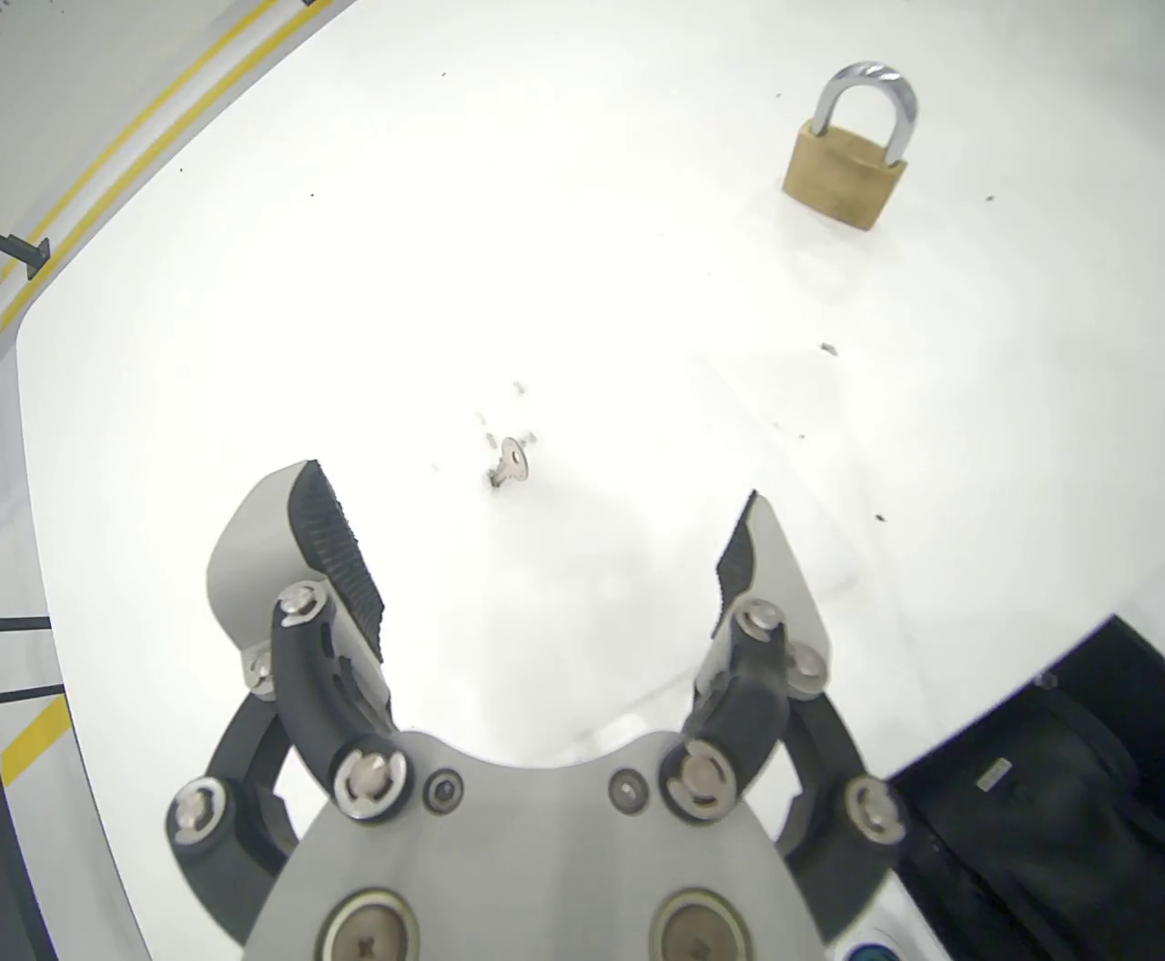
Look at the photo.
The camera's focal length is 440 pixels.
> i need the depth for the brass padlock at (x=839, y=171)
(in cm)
around 17.2 centimetres
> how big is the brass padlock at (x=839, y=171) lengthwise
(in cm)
around 6.1 centimetres
